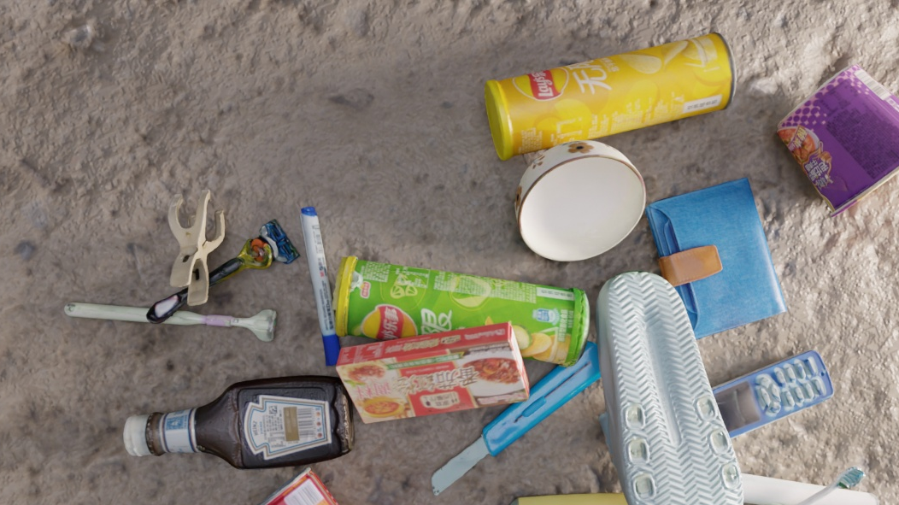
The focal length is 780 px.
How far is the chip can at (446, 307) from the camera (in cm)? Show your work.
Opposite edges: (334, 294), (589, 328)
Real size across the line of sight: about 22.6 cm
Size in the image = sqrt((589 - 334)^2 + (328 - 294)^2) = 257 px
Distance from the camera = focal length * real size / size in the image = 780 * 22.6 / 257 = 68.6 cm
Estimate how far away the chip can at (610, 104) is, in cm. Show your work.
Opposite edges: (489, 122), (735, 69)
Real size across the line of sight: about 22.5 cm
Size in the image = sqrt((735 - 489)^2 + (122 - 69)^2) = 252 px
Distance from the camera = focal length * real size / size in the image = 780 * 22.5 / 252 = 69.6 cm
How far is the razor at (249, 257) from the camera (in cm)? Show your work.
Opposite edges: (152, 323), (286, 234)
Real size across the line of sight: about 14.3 cm
Size in the image = sqrt((286 - 152)^2 + (323 - 234)^2) = 161 px
Distance from the camera = focal length * real size / size in the image = 780 * 14.3 / 161 = 69.3 cm
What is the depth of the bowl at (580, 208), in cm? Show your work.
Opposite edges: (515, 200), (646, 200)
Real size across the line of sight: about 11.6 cm
Size in the image = 646 - 515 = 131 px
Distance from the camera = focal length * real size / size in the image = 780 * 11.6 / 131 = 69.1 cm
